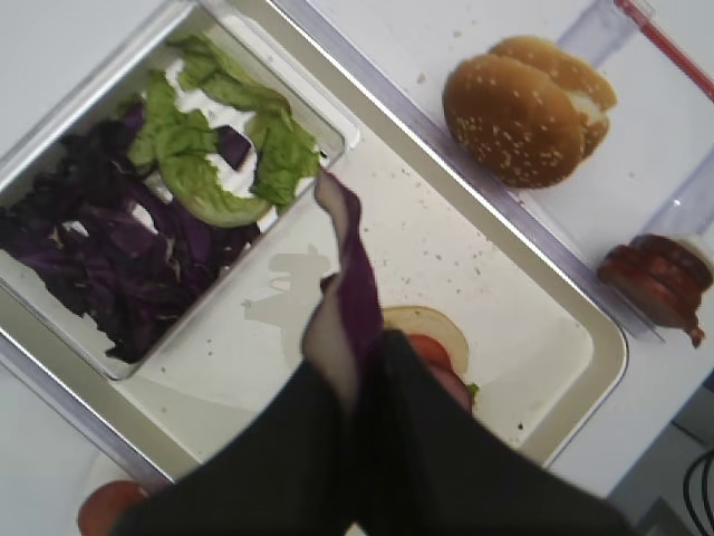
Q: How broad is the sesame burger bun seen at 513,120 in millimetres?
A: 86 millimeters.
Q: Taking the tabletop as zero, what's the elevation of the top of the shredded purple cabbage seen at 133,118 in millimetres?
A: 16 millimeters.
